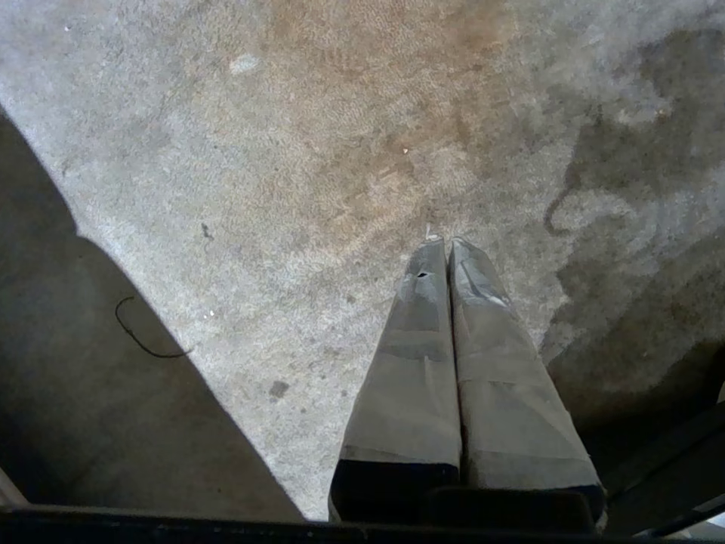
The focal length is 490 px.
1. Can you tell how far the surface at [106, 359] is from the camera?
A. 967 millimetres
B. 568 millimetres
B. 568 millimetres
2. Kindly provide the distance between the surface at [106, 359] and the surface at [580, 217].
A. 281 millimetres
B. 531 millimetres
C. 1005 millimetres
B. 531 millimetres
3. Need the farther of the surface at [471, 176] and the surface at [150, 468] from the camera.
A. the surface at [150, 468]
B. the surface at [471, 176]
A. the surface at [150, 468]
4. Which is at less depth: the surface at [580, 217] or the surface at [66, 340]?
A. the surface at [580, 217]
B. the surface at [66, 340]
A. the surface at [580, 217]
5. Find the distance between the surface at [575, 326] and the camera.
A. 323 millimetres
B. 752 millimetres
C. 493 millimetres
C. 493 millimetres
6. Find the distance between the surface at [236, 323] and the camera.
A. 3617 millimetres
B. 539 millimetres
C. 1016 millimetres
D. 1917 millimetres
B. 539 millimetres
7. How far from the surface at [150, 468] is the surface at [236, 323]?
A. 384 millimetres
B. 219 millimetres
B. 219 millimetres
8. The surface at [575, 326] is how far from the surface at [471, 176]?
A. 131 millimetres
B. 397 millimetres
C. 274 millimetres
D. 189 millimetres
D. 189 millimetres
